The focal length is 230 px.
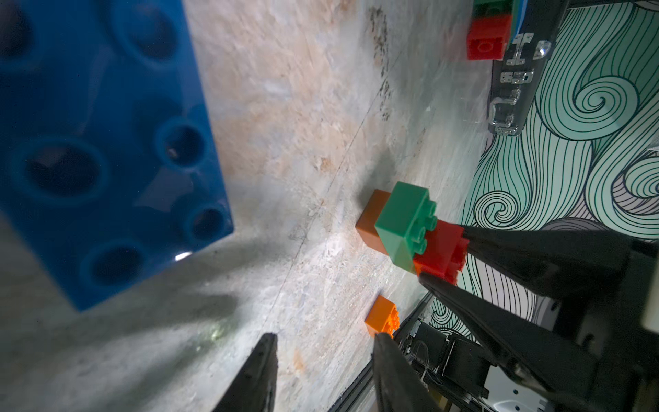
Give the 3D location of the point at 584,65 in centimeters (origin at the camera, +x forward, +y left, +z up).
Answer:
(56.6, -63.6, 33.3)

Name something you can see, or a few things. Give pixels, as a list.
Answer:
- orange brick [370, 217]

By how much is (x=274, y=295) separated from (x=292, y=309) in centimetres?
2.2

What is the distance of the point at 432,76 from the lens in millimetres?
187

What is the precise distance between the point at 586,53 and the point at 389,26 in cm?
79.6

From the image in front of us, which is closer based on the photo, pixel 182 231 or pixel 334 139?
pixel 182 231

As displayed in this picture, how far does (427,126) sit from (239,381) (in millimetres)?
225

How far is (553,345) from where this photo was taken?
0.351ft

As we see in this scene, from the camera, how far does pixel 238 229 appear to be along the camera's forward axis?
84mm

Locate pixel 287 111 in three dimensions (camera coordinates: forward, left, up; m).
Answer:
(0.086, 0.014, 0.035)

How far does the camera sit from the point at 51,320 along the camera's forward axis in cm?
5.2

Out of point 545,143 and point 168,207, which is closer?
point 168,207

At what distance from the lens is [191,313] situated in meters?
0.08

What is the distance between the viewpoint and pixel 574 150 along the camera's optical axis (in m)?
0.58

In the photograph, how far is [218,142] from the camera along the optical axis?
70 mm

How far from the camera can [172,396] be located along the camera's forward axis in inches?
3.27

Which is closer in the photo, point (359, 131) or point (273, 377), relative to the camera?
point (273, 377)

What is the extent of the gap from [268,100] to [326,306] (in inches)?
5.02
